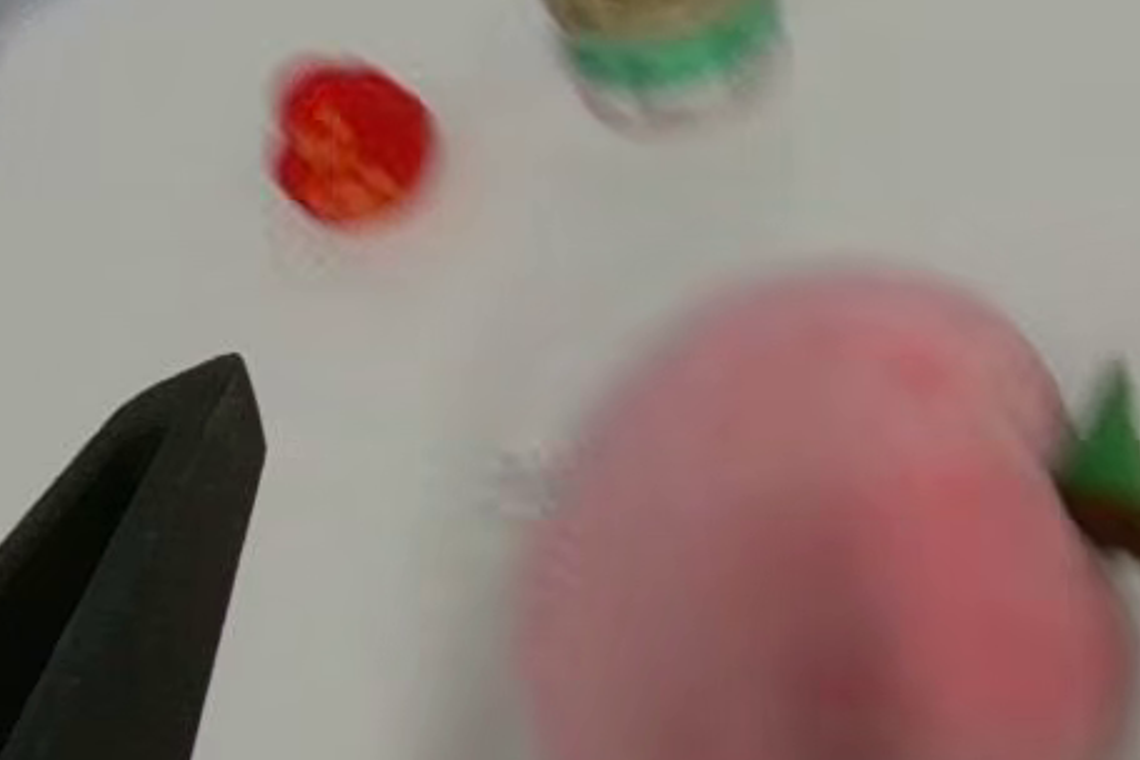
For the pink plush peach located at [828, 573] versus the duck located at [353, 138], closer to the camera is the pink plush peach.
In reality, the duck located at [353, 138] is 4.2 centimetres wide.
